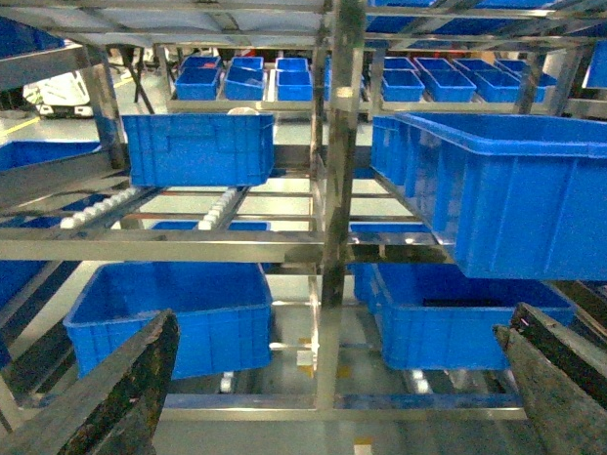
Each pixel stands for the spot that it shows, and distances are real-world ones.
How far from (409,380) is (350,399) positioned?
0.180m

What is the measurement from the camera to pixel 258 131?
34.01 inches

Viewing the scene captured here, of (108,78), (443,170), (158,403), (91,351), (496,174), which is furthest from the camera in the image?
(108,78)

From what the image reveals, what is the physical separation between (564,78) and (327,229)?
99.5 cm

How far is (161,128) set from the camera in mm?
849

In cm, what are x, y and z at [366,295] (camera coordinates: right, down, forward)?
(18.1, 19.6, 113.7)

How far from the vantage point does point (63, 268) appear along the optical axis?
3.469 feet

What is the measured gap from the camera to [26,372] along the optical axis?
88.9cm

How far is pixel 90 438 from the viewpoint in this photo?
66mm

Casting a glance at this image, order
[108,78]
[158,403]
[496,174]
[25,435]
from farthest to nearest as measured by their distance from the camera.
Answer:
[108,78] → [496,174] → [158,403] → [25,435]

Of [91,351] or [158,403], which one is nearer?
[158,403]

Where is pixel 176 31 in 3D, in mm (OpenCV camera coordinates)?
(-286, -443, 902)

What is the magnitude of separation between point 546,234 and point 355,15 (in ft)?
1.175

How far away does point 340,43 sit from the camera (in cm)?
50.6

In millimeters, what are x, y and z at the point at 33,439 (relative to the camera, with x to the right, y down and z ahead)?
(-42, 33, 62)

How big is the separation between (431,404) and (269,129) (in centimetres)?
74.8

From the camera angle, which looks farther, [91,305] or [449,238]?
[91,305]

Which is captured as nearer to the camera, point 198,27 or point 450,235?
point 450,235

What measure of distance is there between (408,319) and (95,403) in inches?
34.89

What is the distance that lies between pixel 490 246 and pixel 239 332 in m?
0.584

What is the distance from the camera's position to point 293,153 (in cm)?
125.4

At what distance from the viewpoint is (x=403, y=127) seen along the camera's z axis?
844mm

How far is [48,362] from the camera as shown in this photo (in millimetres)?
931
